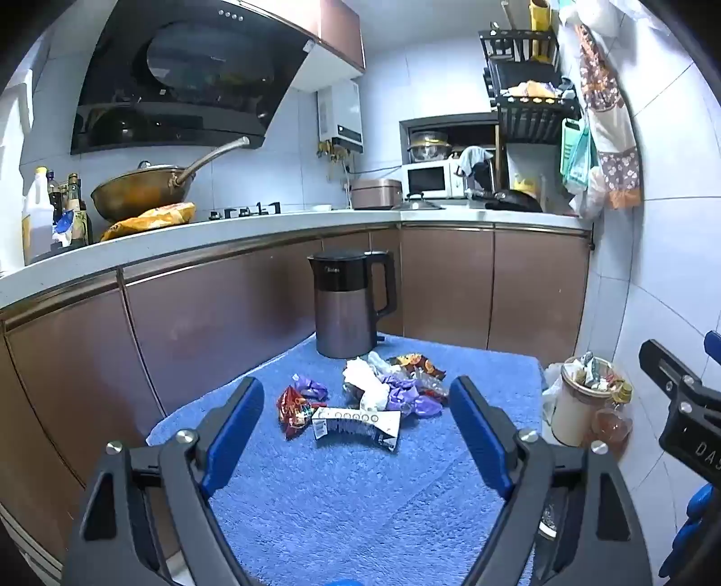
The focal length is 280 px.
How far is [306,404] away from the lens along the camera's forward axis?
42.4 centimetres

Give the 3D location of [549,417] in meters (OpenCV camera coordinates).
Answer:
(0.779, 0.463, 0.843)

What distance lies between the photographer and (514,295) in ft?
3.536

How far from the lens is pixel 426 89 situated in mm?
1423

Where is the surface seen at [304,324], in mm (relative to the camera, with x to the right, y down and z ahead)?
(-146, 64, 782)

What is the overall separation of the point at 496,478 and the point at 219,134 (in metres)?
1.268

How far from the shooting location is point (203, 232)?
468 millimetres

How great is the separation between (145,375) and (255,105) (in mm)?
1086

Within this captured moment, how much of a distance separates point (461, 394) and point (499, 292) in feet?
3.851

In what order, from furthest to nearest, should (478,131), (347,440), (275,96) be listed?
1. (478,131)
2. (275,96)
3. (347,440)

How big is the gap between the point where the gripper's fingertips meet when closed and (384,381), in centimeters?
36.5

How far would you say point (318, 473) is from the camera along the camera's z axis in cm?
32.1

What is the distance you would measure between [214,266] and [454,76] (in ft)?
6.181

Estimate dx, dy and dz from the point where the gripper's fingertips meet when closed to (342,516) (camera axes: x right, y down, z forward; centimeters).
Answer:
(-1.6, 21.4, 12.0)

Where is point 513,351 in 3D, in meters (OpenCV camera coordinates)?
(0.744, 0.233, 1.140)

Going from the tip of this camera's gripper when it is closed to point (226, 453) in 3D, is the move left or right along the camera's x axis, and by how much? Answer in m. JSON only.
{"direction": "left", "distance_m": 0.044}

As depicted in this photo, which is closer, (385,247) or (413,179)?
(385,247)

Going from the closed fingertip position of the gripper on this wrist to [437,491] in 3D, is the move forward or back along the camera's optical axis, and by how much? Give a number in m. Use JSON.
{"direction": "forward", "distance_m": 0.140}

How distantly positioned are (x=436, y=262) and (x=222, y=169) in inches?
41.88

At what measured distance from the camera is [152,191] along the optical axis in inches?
19.58

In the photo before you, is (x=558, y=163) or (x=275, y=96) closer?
(x=275, y=96)

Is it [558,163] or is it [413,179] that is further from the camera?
[413,179]

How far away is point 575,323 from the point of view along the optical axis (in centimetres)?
94.3

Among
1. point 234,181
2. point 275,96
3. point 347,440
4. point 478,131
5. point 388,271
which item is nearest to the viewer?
point 347,440

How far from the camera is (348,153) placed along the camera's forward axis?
172.5cm

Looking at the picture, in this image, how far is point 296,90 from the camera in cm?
126.0

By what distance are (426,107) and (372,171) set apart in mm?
613
